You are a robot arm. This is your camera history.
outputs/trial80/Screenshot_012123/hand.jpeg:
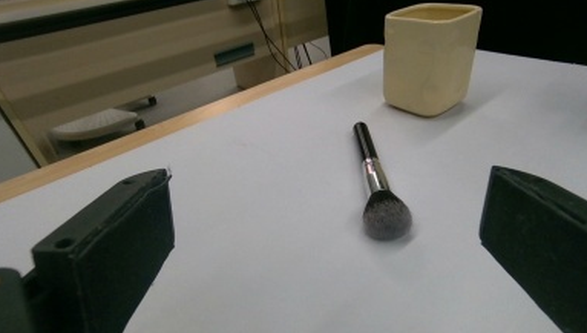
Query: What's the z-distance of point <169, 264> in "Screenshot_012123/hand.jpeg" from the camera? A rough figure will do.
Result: 251 mm
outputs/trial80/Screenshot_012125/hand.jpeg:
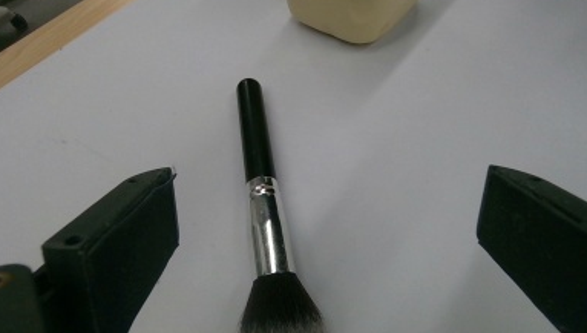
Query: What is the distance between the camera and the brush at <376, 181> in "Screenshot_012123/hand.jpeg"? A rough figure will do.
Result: 277 mm
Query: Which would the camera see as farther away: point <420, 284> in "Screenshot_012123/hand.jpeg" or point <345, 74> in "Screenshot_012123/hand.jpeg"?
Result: point <345, 74> in "Screenshot_012123/hand.jpeg"
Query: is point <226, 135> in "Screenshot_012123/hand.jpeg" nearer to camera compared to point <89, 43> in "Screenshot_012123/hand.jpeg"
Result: yes
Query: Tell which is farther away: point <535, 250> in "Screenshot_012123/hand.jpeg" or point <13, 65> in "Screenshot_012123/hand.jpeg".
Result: point <13, 65> in "Screenshot_012123/hand.jpeg"
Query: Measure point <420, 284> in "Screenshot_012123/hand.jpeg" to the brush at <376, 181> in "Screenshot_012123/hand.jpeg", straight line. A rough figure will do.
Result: 90 mm
